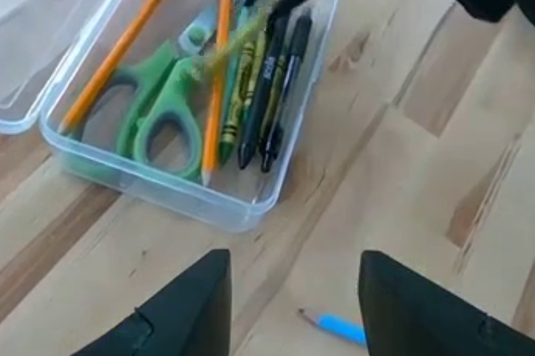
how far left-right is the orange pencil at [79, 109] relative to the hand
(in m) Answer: 0.106 left
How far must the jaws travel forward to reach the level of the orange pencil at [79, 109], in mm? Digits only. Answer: 169
